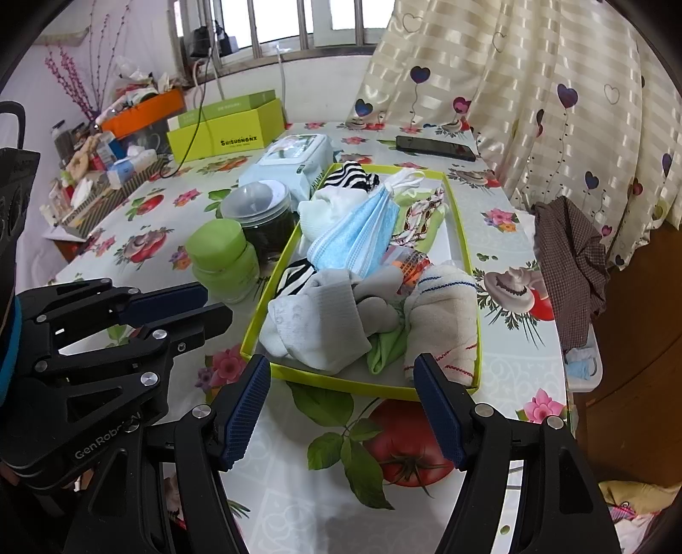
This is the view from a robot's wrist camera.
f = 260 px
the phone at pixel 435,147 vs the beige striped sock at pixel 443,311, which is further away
the phone
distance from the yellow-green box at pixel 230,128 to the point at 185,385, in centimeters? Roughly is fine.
53 centimeters
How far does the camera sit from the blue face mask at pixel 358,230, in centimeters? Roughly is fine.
20 centimeters
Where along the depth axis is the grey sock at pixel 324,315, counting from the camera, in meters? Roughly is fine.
0.15 meters
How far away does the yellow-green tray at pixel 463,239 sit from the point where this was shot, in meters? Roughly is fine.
0.22 meters
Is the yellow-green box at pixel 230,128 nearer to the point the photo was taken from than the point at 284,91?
yes
